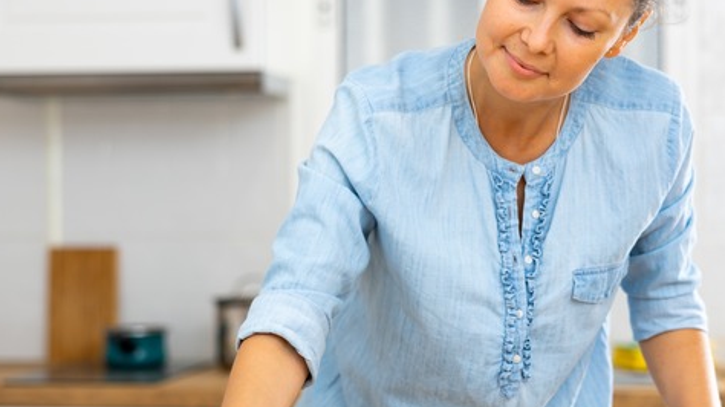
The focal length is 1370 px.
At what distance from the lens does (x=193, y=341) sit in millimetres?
3215

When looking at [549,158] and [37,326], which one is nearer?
[549,158]

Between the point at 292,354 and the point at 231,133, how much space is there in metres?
1.80

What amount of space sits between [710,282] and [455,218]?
1.61m

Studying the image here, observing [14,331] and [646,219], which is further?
[14,331]

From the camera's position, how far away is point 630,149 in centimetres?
163

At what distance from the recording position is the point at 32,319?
3.26 metres

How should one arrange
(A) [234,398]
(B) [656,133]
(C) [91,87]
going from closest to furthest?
1. (A) [234,398]
2. (B) [656,133]
3. (C) [91,87]

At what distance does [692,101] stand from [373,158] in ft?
5.38

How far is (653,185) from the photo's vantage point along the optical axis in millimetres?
1635

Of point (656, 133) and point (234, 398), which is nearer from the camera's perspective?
point (234, 398)

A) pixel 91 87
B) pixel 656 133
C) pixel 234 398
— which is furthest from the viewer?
pixel 91 87

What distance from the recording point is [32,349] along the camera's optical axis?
10.7ft

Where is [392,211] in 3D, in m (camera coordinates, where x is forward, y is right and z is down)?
(1.55, 0.03, 0.01)

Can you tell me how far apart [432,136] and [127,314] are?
71.0 inches

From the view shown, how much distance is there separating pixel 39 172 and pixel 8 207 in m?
0.11

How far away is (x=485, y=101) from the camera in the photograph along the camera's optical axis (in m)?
1.59

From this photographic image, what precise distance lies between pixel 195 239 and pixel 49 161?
0.40 m

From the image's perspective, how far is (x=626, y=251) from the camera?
1.64 metres

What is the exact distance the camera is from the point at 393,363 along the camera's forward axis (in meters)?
1.70

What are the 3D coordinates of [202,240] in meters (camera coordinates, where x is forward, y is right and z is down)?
(3.20, -0.37, 0.09)

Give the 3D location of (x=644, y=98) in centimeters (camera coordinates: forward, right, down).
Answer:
(166, 34, -13)

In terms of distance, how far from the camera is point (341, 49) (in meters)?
3.07
